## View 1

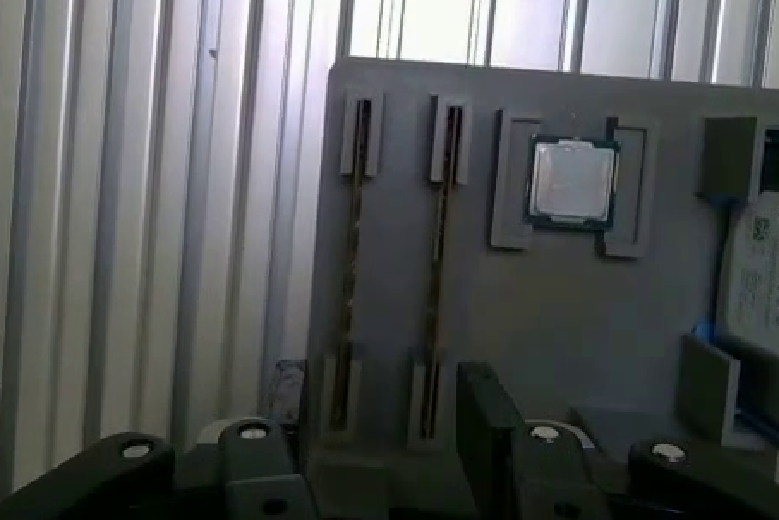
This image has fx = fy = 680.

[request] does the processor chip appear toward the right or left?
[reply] Right.
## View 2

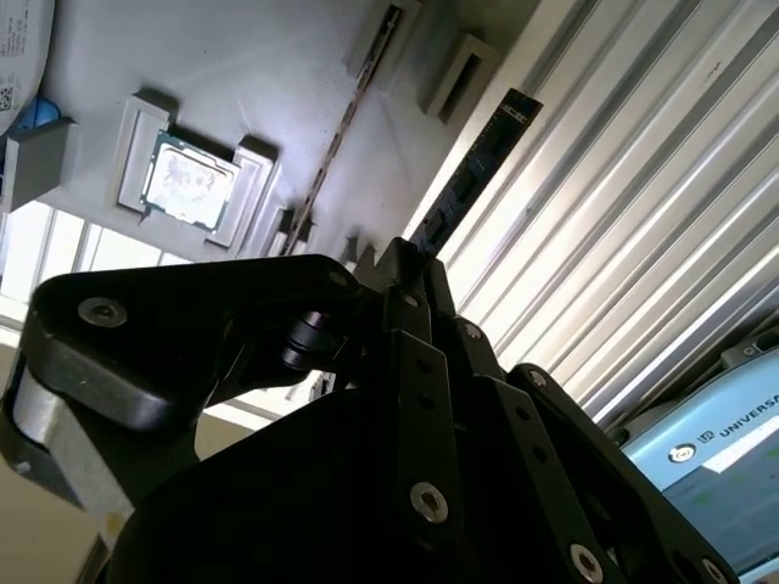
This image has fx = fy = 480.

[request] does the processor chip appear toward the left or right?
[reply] Left.
